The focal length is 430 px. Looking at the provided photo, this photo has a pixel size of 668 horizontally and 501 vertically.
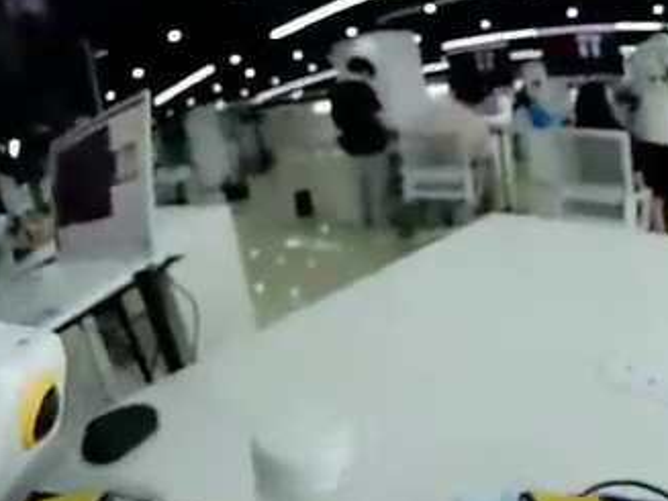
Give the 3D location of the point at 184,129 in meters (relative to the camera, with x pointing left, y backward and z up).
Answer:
(1.575, -4.366, 1.336)

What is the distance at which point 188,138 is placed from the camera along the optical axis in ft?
14.41

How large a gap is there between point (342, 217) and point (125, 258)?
3.57 meters

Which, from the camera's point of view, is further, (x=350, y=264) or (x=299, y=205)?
(x=299, y=205)

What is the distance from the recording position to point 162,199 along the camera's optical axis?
4.40 meters

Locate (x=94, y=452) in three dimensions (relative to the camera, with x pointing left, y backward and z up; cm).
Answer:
(25.2, -36.9, -20.6)

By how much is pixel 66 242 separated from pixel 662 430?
0.92 metres

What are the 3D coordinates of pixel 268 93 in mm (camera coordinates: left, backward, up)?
(682, -4458, 1722)

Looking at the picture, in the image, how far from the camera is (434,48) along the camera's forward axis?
408.2cm

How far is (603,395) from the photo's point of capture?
0.35 m

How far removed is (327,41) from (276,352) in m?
4.37

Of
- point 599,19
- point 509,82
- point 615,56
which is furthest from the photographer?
point 599,19

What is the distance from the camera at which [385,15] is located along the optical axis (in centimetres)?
407.5

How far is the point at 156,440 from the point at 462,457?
1.028ft

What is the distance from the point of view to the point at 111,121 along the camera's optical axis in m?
0.60

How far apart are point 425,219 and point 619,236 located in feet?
7.97

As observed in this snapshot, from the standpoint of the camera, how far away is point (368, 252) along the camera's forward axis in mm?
3342

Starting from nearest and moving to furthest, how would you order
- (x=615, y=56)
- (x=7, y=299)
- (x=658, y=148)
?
(x=7, y=299)
(x=658, y=148)
(x=615, y=56)

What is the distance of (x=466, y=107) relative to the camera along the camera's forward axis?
2.91 metres

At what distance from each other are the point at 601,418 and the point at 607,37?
9.759 ft

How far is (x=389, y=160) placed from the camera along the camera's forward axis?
338.0 cm

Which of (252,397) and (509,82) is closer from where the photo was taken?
(252,397)

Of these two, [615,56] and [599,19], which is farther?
[599,19]
